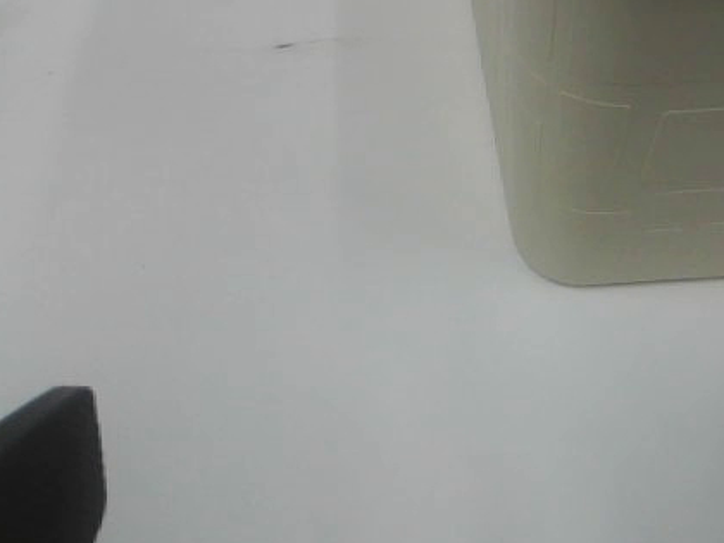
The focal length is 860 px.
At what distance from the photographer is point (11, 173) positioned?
0.497 metres

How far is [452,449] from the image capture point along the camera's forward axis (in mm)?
384

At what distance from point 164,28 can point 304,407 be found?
292 mm

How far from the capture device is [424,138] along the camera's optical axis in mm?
494

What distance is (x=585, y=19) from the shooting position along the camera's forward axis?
28.5 cm

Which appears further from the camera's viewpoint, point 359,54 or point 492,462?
point 359,54

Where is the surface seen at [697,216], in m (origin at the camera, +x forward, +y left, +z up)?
(0.373, -0.148, 0.024)

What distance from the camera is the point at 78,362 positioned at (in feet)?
1.387

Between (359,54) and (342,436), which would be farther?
(359,54)

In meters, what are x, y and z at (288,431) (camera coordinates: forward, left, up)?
(0.394, 0.032, -0.071)

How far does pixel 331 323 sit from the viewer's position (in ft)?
1.396

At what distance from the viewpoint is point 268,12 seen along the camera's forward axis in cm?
56.7

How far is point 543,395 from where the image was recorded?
15.55 inches

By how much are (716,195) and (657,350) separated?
0.083 metres

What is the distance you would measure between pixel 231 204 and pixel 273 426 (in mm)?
135

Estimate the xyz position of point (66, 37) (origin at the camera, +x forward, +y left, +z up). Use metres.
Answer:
(0.563, 0.189, 0.151)

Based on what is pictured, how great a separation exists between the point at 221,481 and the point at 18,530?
0.289 m

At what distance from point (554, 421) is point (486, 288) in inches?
3.00

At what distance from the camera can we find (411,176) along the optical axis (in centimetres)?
47.7

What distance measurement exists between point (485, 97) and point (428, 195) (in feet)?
0.276
